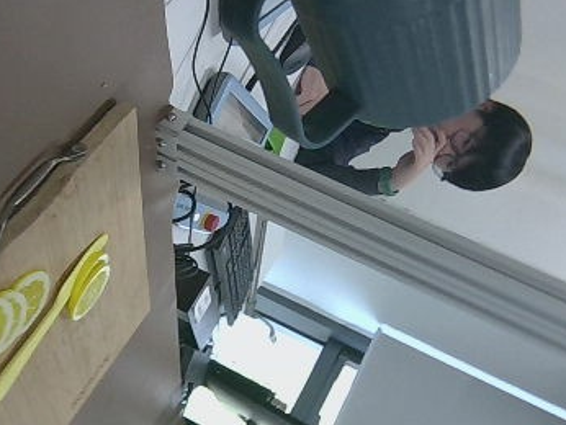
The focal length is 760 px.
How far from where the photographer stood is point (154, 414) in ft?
3.786

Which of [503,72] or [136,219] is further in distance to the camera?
[136,219]

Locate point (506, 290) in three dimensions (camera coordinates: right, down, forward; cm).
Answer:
(18.0, 6.3, 63.0)

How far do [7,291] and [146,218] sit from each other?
0.816ft

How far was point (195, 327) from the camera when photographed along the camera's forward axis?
1.299 meters

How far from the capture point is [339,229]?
0.665 meters

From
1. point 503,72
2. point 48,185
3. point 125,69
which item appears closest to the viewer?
point 503,72

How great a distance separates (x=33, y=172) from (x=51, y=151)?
0.023 meters

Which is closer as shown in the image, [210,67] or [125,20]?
[125,20]

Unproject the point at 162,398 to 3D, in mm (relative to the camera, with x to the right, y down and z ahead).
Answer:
(-185, 287, 1153)

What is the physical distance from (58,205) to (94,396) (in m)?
0.377

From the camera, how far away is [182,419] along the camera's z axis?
53.56 inches

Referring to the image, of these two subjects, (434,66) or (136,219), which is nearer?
(434,66)

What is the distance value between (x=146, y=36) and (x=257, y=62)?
0.382 m

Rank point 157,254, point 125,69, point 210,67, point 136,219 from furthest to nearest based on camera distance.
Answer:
1. point 210,67
2. point 157,254
3. point 136,219
4. point 125,69

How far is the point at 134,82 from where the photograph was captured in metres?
0.625

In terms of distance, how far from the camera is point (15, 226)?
0.526 meters

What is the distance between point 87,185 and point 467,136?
50.62 inches

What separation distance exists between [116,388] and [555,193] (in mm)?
2102

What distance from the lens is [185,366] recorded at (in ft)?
4.662

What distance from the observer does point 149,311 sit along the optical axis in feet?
2.993

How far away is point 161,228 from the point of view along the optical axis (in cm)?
81.9

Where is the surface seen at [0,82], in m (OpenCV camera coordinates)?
(-0.173, -0.080, 0.460)
